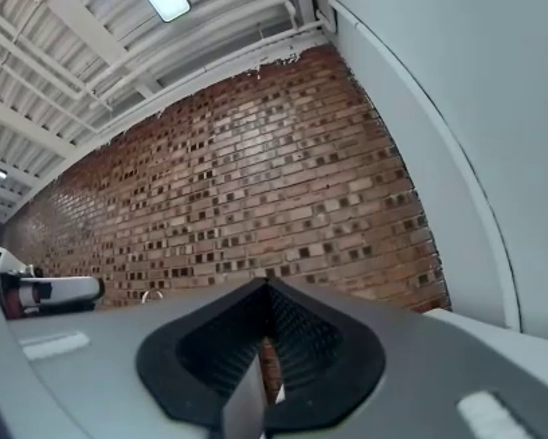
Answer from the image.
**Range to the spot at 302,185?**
97.9 centimetres

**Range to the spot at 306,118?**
103.8 centimetres

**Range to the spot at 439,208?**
66.2 centimetres

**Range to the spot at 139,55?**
102.8 centimetres

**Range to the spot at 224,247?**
103.6 centimetres

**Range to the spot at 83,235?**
143.6 centimetres

